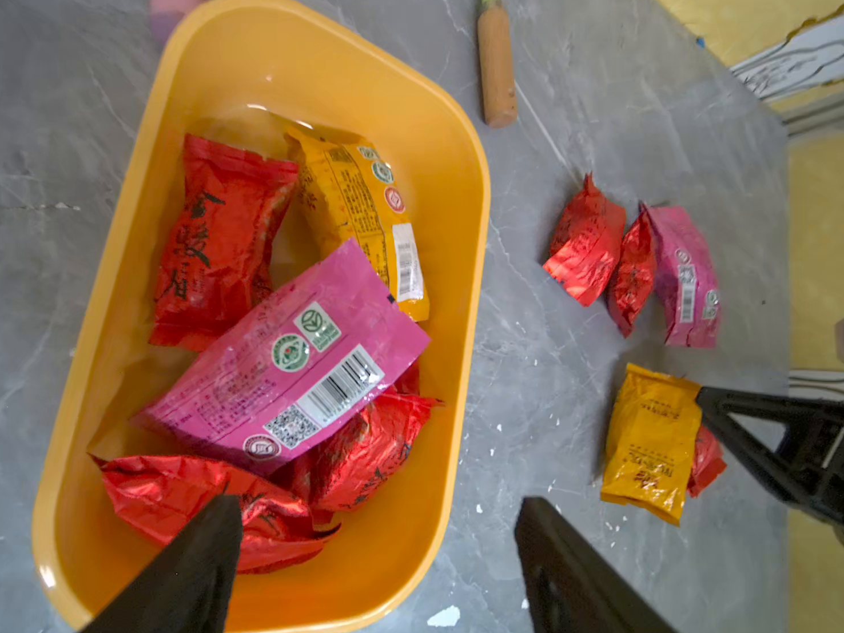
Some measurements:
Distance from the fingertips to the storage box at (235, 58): 0.191 m.
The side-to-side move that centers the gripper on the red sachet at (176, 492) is 0.075 m to the left.
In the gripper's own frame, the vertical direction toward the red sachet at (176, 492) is down.
